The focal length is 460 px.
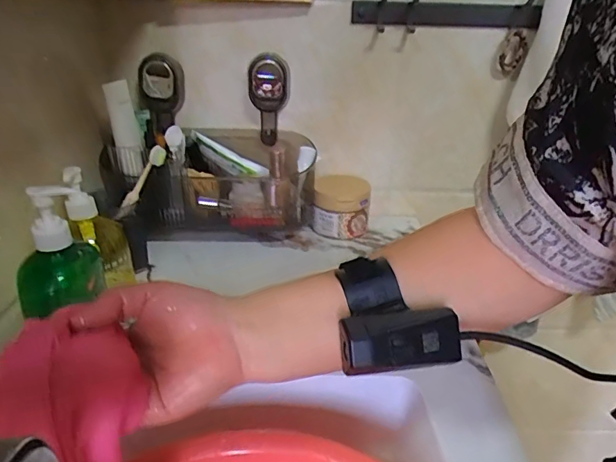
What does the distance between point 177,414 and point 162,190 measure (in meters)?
0.467

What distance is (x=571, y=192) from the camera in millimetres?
246

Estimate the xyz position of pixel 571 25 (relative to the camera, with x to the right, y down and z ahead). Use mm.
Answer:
(139, -108, 238)

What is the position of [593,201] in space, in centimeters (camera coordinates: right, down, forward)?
(15.1, -1.5, 23.8)

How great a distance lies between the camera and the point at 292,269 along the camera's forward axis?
0.714 metres

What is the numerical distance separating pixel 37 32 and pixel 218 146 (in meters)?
0.295

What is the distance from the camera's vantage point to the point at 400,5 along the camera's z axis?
0.656 metres

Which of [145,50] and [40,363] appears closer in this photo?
[40,363]

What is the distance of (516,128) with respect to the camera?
292 mm

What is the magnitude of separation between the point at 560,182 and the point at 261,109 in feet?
1.843

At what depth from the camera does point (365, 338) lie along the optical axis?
10.03 inches

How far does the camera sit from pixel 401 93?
2.446 feet

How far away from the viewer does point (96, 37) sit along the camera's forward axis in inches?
28.66

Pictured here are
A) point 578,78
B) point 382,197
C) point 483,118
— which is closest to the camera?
point 578,78

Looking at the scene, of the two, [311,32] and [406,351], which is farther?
[311,32]

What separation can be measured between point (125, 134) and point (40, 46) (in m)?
0.178

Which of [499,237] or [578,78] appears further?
[499,237]

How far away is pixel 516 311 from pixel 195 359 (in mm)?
211

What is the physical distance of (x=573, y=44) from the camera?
23.9cm

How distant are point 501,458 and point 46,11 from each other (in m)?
0.737

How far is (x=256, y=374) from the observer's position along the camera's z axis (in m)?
0.292

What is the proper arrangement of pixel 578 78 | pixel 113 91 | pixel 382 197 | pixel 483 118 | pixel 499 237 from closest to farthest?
1. pixel 578 78
2. pixel 499 237
3. pixel 113 91
4. pixel 483 118
5. pixel 382 197

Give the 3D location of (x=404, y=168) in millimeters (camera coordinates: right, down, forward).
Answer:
(170, -110, 806)
